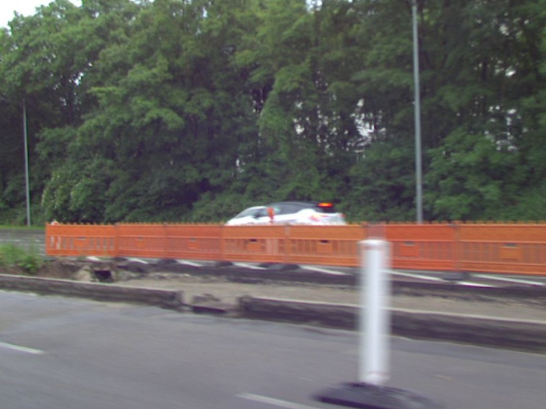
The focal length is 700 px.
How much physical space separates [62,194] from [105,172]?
12.2 feet

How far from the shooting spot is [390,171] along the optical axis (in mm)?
31428

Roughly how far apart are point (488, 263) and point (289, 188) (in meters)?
21.2

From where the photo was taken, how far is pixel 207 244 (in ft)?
60.4

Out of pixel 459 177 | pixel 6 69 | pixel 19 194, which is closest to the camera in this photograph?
pixel 459 177

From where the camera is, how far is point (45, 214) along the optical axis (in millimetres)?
55250

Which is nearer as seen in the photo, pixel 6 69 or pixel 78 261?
pixel 78 261

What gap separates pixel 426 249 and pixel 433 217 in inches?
617

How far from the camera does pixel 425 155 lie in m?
30.5

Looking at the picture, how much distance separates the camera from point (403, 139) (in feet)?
117

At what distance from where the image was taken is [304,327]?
1021cm

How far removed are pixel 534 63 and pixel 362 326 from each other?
2483 centimetres

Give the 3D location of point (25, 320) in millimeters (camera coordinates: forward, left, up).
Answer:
(10396, 3737, -1695)

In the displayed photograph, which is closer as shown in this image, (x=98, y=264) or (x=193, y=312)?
(x=193, y=312)

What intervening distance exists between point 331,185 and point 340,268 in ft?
62.8

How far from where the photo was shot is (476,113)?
3127 centimetres

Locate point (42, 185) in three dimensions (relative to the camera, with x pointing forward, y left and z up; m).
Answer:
(58.50, 19.52, 1.54)

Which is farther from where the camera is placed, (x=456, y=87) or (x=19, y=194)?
(x=19, y=194)

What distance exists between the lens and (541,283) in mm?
13184

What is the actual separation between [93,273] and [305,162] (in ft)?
57.1

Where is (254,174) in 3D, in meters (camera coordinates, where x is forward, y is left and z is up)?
(38.94, 1.07, 1.64)

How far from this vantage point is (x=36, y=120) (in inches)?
2232

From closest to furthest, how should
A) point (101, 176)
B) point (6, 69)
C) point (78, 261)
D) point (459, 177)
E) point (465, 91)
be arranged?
point (78, 261)
point (465, 91)
point (459, 177)
point (101, 176)
point (6, 69)
